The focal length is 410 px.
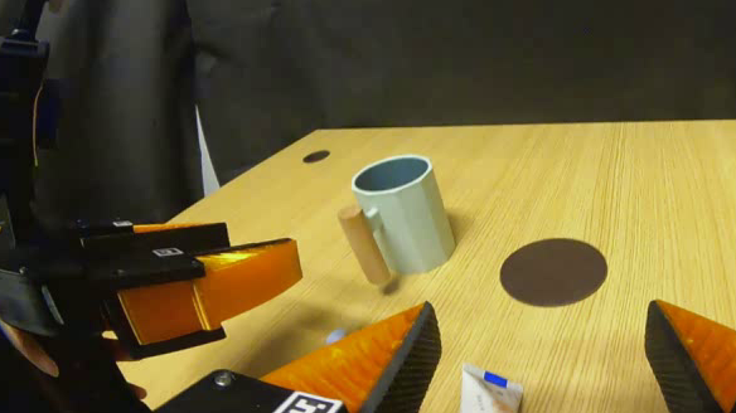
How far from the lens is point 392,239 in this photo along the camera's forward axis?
34.3 centimetres

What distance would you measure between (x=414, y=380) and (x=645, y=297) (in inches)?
8.08

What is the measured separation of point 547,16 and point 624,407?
523 millimetres

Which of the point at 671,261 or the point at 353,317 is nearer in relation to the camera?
the point at 671,261

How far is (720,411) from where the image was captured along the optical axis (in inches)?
2.24

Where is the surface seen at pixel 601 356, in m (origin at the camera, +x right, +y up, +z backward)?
(0.132, -0.115, -0.209)

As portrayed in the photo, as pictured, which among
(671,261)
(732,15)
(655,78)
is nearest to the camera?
(671,261)

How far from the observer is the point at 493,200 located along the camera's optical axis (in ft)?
1.373

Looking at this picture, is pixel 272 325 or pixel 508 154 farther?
pixel 508 154

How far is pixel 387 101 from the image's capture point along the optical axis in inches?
28.72

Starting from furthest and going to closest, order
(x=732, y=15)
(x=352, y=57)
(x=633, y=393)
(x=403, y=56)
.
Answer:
(x=352, y=57), (x=403, y=56), (x=732, y=15), (x=633, y=393)

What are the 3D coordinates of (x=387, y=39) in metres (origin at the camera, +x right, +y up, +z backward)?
(0.017, 0.316, -0.642)

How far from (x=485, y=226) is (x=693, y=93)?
1.166 ft

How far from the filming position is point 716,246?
229 millimetres

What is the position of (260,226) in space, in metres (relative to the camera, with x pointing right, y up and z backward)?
(-0.152, -0.034, -0.549)

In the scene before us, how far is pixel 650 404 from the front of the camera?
0.164 metres

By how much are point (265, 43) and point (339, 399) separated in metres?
0.896

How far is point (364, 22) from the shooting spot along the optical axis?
64.9 cm

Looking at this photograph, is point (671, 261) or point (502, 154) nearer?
point (671, 261)

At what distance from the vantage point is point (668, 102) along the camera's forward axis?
414 millimetres

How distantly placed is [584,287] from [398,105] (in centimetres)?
54.2

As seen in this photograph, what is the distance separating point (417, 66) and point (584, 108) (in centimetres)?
28.9

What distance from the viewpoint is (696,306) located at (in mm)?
199
